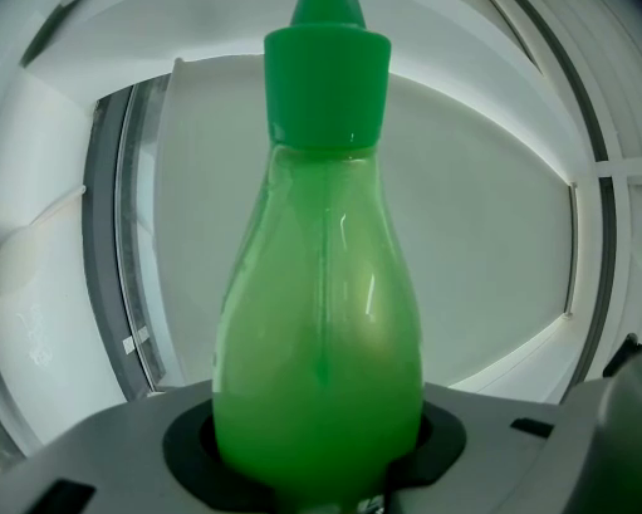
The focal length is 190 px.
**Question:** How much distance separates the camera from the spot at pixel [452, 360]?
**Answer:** around 14.2 inches

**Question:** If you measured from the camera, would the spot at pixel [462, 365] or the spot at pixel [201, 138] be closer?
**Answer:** the spot at pixel [201, 138]

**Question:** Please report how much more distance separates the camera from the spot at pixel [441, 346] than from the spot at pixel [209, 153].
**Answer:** around 4.0 inches

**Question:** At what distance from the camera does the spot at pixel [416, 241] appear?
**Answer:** around 12.7 inches

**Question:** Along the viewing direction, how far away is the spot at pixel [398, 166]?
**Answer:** around 12.1 inches

